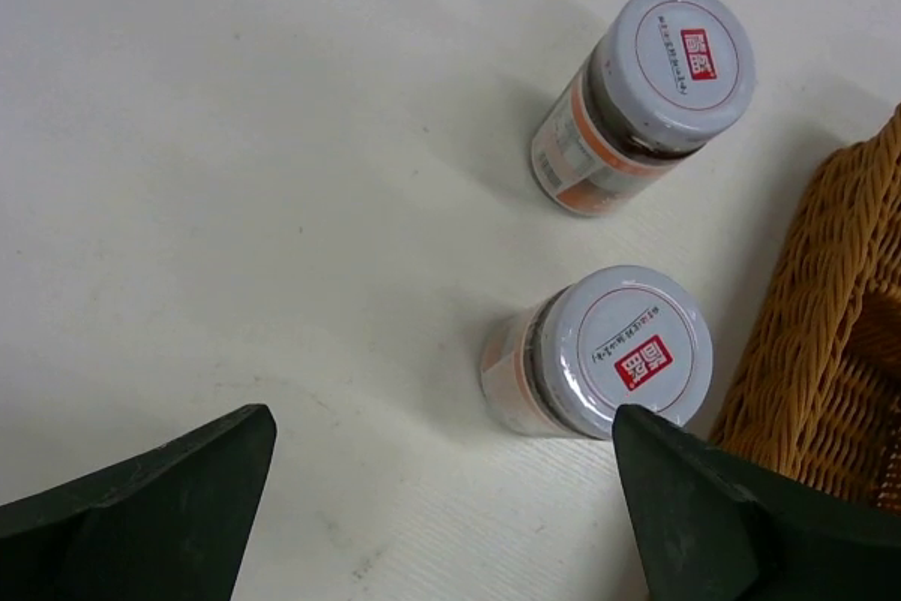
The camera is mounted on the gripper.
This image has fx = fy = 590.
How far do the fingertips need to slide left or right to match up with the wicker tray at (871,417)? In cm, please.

right 23.6 centimeters

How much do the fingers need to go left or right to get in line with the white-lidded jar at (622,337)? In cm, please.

right 6.1 centimeters

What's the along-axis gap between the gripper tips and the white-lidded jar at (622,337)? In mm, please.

about 50 millimeters

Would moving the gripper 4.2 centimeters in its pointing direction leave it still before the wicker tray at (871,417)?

yes

